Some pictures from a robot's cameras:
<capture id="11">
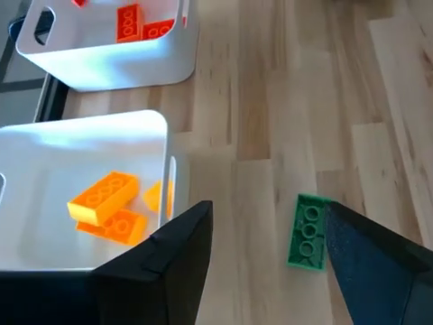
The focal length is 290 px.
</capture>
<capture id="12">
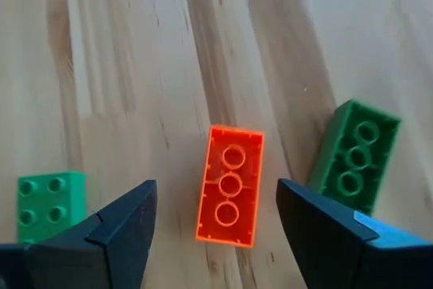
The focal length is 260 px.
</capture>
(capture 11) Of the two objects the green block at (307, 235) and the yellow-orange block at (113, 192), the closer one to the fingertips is the green block.
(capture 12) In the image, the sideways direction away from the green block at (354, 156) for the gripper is left.
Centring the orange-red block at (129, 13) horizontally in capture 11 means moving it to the right.
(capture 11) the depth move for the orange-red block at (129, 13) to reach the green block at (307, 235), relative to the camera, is closer
